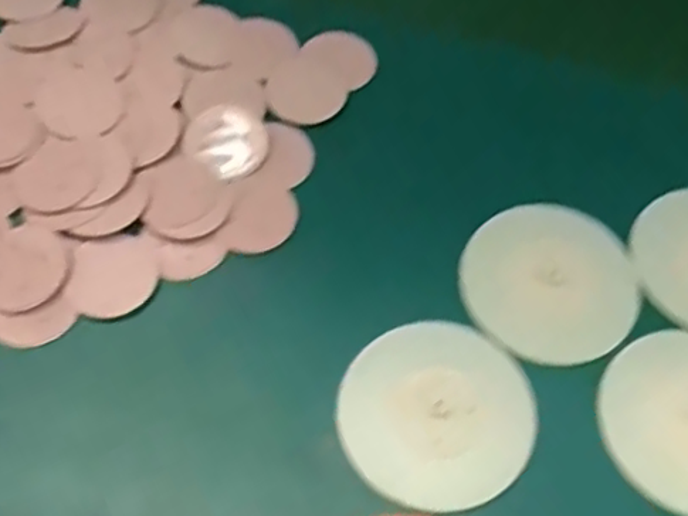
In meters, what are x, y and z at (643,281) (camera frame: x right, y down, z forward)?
(0.146, 0.011, 0.389)

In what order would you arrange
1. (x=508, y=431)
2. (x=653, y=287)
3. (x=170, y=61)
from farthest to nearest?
(x=170, y=61) > (x=653, y=287) > (x=508, y=431)

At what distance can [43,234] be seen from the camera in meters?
0.387

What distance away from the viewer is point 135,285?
0.380m

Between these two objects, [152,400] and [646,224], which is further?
[646,224]

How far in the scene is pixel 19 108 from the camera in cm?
41.6

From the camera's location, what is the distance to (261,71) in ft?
1.461

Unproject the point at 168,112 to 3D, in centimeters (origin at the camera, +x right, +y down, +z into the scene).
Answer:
(-9.3, -7.7, 42.7)

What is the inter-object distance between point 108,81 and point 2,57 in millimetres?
59

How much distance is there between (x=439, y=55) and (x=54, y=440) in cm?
29.5

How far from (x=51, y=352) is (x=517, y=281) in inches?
8.66

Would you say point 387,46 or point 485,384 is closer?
point 485,384

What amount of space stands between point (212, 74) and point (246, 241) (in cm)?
10.6

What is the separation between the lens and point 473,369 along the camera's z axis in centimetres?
36.0

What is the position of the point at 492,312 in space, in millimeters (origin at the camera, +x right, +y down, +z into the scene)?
(71, 26, 379)

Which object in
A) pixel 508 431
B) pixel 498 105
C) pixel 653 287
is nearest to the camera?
pixel 508 431

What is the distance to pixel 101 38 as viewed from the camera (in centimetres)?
44.1

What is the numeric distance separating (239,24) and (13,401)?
23.8 cm

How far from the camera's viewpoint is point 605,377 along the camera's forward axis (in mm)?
371

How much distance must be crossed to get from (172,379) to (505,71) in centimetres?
28.5

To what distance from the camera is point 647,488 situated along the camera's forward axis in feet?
1.143

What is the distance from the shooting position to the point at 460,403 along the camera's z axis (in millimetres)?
357

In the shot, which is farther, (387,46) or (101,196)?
(387,46)
